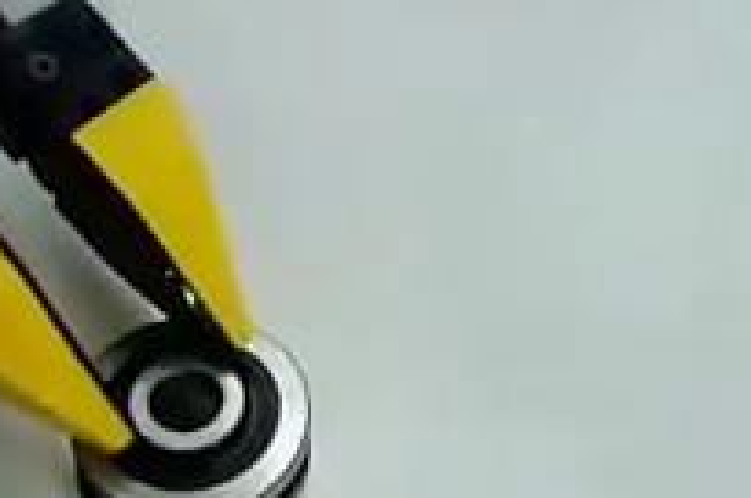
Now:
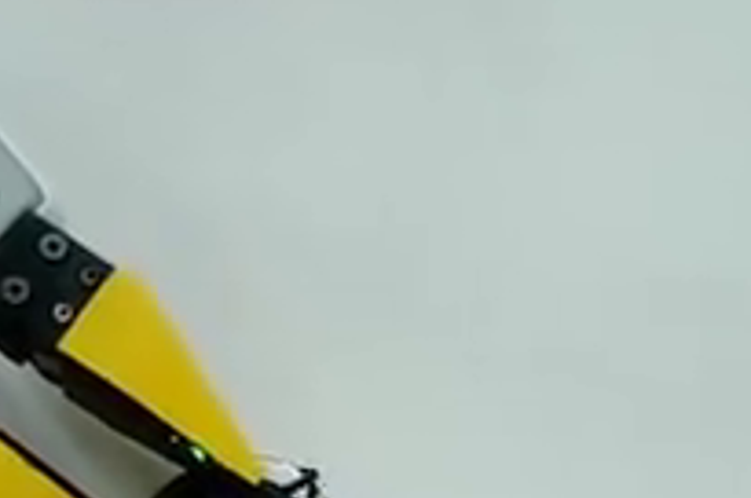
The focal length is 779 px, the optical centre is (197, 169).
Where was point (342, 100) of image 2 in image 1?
[384, 9]
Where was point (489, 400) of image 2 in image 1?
[486, 324]
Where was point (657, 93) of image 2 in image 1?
[700, 79]
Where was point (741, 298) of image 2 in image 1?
out of view
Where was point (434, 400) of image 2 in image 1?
[428, 311]
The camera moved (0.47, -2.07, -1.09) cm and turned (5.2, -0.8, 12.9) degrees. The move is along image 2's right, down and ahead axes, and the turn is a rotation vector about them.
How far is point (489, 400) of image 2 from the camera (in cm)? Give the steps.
Match in image 1: (486, 324)
Lens distortion: too large to triangulate
Depth by eye ≈ 16.2 cm
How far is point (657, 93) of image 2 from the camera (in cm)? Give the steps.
Match in image 1: (700, 79)
Lens distortion: too large to triangulate
Depth by eye ≈ 22.4 cm
